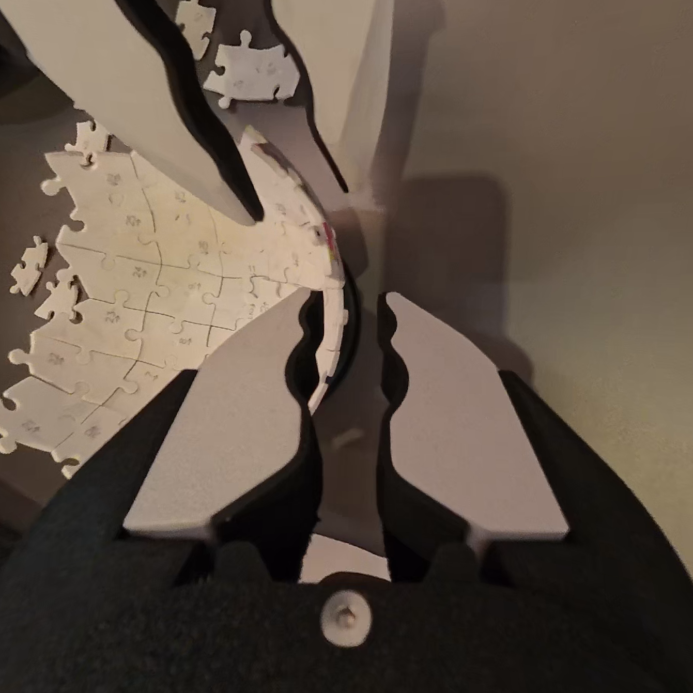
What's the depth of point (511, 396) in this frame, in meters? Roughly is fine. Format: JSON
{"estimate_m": 0.09}
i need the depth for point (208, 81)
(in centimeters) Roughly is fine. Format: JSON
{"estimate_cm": 21}
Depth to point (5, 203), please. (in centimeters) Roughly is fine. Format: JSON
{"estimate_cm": 29}
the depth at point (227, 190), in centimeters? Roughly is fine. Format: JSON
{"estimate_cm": 10}
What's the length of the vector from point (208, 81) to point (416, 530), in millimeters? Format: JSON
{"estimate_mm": 238}
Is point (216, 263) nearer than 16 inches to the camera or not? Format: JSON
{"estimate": true}
